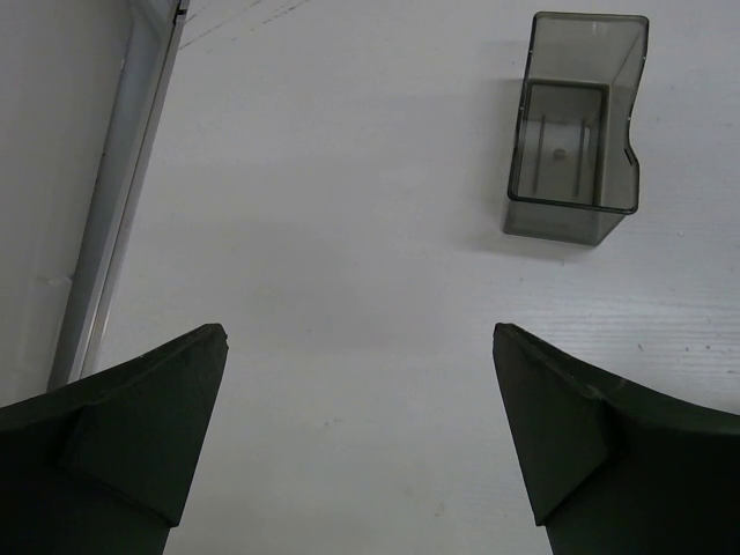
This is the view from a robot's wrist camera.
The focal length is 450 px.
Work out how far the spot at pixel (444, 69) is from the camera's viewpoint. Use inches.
16
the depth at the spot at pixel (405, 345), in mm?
337
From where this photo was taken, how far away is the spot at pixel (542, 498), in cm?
11
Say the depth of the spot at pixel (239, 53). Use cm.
45
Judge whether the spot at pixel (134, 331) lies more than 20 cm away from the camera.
Yep
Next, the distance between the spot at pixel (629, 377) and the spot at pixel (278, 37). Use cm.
44
